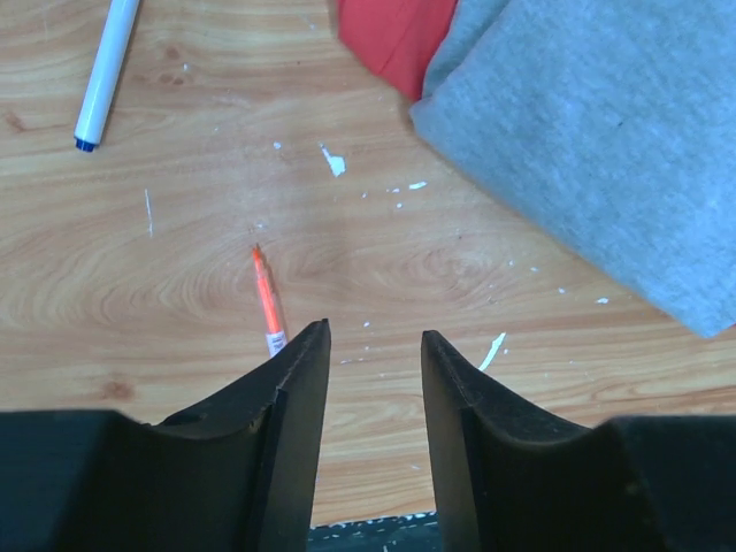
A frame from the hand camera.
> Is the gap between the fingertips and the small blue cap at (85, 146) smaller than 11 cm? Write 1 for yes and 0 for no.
0
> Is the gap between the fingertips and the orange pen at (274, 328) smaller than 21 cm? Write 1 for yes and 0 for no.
1
